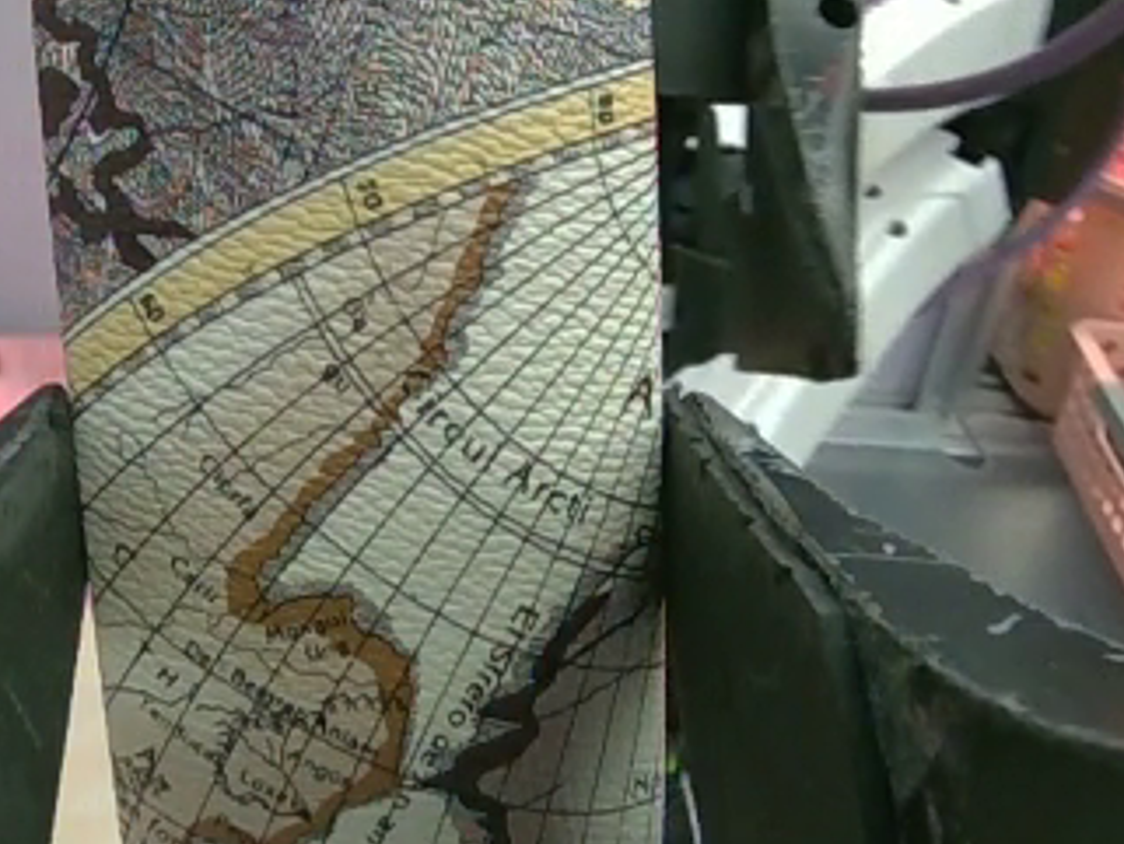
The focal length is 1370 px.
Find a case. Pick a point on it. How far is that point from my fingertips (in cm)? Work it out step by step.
Where the fingertips would meet: at (380, 427), depth ≈ 14.9 cm
Case: at (355, 320), depth ≈ 12.2 cm
Ahead = object depth - fingertip depth = 12.2 - 14.9 = -2.7 cm
Right of the fingertips ≈ -0.2 cm
Down from the fingertips ≈ -1.3 cm
Total distance = sqrt(ahead^2 + right^2 + down^2) = sqrt((-2.7)^2 + (-0.2)^2 + (-1.3)^2) = 3.0 cm
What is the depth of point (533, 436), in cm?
12.5
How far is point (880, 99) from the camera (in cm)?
45.8
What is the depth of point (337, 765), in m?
0.133
